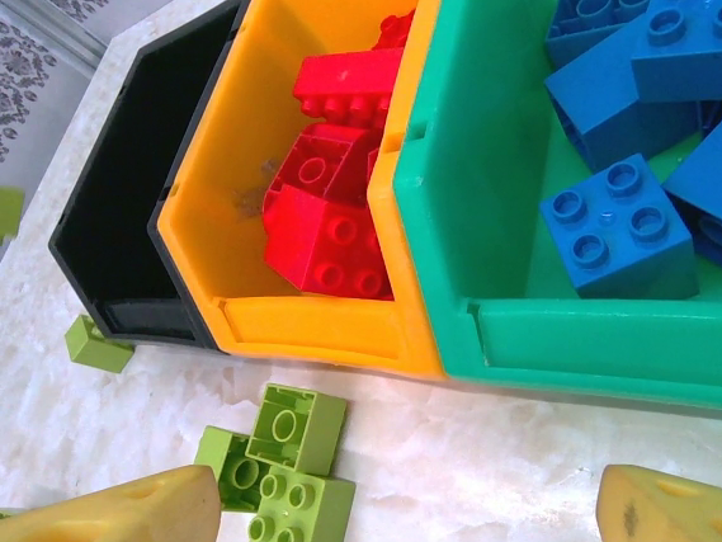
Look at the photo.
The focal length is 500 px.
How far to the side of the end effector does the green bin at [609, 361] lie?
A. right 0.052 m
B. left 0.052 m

A

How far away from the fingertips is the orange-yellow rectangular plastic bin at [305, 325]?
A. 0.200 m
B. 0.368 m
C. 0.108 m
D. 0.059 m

C

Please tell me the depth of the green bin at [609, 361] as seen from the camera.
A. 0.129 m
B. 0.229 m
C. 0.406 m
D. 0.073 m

A

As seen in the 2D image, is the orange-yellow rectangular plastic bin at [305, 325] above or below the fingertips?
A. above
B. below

A

